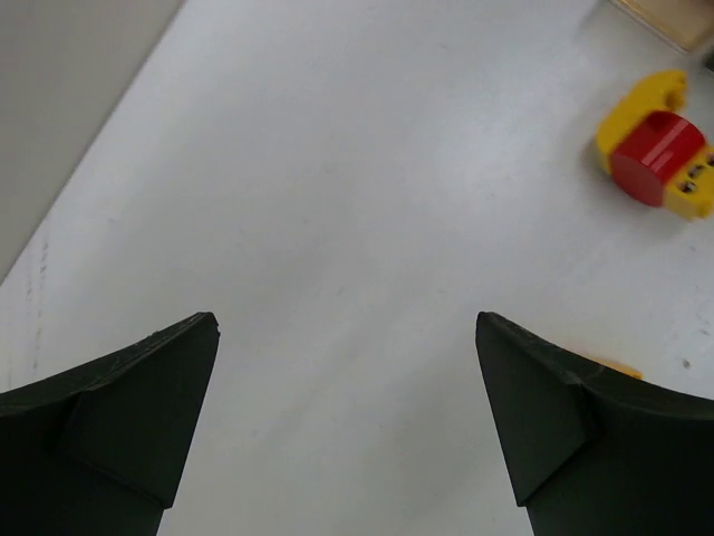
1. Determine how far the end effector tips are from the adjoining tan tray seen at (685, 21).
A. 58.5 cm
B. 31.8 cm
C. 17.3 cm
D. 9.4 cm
B. 31.8 cm
